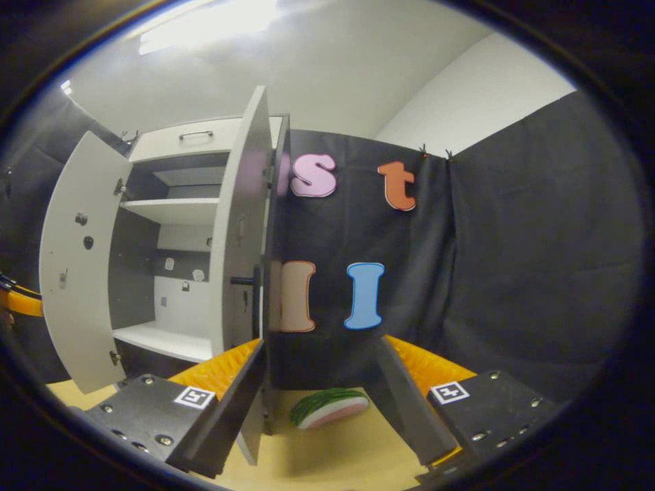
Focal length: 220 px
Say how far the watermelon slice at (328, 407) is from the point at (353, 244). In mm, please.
735 mm
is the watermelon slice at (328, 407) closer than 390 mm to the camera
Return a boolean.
False
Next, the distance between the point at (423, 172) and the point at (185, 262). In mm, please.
1265 mm
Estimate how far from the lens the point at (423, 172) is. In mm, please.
1073 mm
